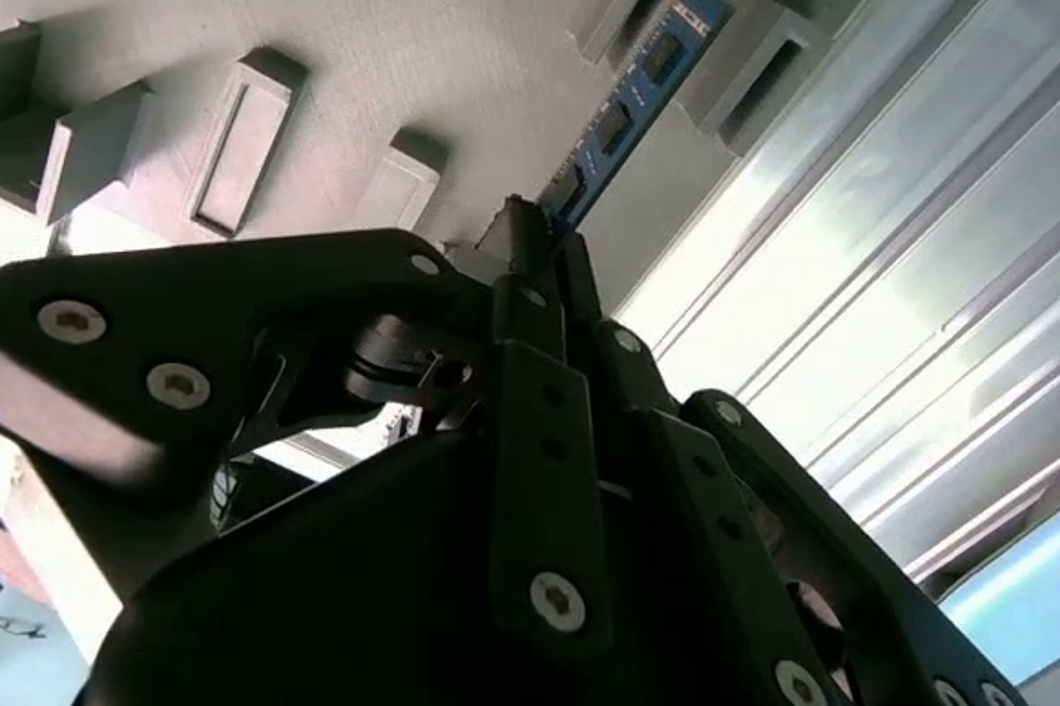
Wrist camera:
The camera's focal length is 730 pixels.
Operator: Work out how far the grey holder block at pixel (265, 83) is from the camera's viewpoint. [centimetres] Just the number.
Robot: 19.9
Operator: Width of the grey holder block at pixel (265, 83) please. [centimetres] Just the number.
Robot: 1.7
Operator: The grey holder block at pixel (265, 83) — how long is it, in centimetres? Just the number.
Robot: 5.9
